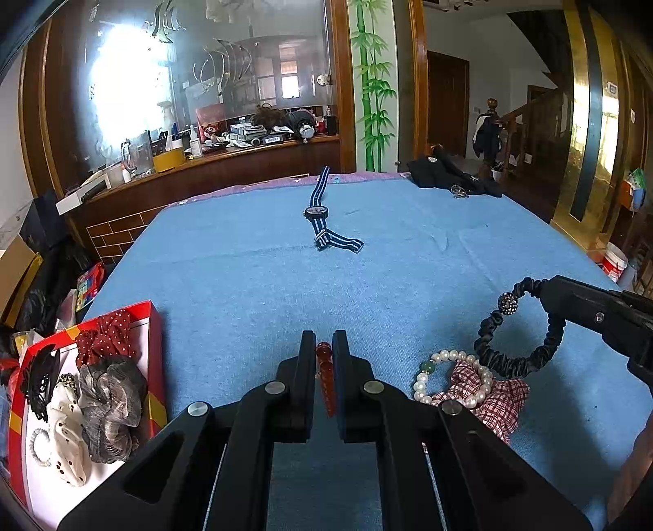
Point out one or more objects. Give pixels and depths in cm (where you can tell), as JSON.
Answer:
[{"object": "red bead bracelet", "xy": [326, 380]}, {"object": "red plaid scrunchie", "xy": [504, 402], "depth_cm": 12.0}, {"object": "red box", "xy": [157, 360], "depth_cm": 18.6}, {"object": "pearl bracelet", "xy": [449, 382]}, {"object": "blanket", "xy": [244, 286], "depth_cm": 29.2}, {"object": "cluttered wooden counter", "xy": [229, 163], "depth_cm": 65.2}]

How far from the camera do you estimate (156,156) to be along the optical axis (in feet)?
1.924

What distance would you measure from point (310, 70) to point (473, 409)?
3.121 ft

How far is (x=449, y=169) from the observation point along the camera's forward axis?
53.2cm

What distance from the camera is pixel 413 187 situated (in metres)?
0.542

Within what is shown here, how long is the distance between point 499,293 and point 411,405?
0.861ft

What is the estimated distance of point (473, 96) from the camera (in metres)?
3.227

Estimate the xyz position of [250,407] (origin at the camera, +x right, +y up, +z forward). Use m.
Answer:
(-0.024, -0.042, 0.069)

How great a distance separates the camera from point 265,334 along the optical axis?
233 mm

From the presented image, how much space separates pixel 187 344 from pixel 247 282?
0.107 meters

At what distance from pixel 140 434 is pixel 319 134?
0.818 m

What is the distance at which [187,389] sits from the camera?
0.182m

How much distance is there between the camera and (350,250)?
0.340 meters

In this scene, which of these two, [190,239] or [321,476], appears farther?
[190,239]

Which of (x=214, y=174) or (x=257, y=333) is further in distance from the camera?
(x=214, y=174)

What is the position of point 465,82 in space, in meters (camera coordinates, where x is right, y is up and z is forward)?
(2.593, 3.514, 3.071)

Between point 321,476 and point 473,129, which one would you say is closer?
point 321,476

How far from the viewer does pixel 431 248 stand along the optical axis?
0.335 m
